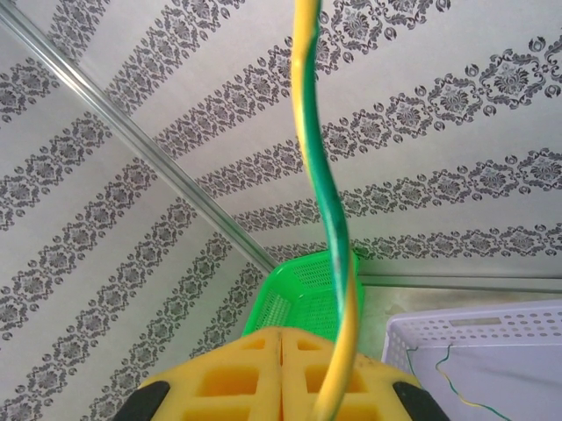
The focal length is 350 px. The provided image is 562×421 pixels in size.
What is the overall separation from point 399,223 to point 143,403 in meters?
0.616

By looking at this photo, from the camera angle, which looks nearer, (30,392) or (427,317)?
(427,317)

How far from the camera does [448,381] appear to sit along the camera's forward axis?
20.46 inches

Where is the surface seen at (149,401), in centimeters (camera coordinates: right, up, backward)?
(-2.2, -3.2, -5.8)

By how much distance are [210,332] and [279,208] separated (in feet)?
1.232

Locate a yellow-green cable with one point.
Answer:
[338, 255]

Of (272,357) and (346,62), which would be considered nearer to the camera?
(272,357)

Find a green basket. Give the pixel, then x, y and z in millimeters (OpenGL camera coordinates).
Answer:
[299,298], at (47, -211, -866)

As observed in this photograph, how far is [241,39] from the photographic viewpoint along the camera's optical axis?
0.485 meters

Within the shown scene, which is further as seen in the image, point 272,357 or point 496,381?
point 496,381

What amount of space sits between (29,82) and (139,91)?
0.216 metres

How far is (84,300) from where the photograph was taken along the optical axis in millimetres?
702

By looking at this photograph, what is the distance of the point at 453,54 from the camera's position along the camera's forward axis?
37.6 centimetres

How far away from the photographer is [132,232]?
30.64 inches

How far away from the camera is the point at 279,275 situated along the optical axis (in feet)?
2.792

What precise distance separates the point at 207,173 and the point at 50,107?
34.0 centimetres

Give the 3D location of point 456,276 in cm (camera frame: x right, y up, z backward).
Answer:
(33.1, -11.8, -64.9)

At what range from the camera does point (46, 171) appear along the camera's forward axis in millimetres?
679

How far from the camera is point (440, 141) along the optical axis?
464mm
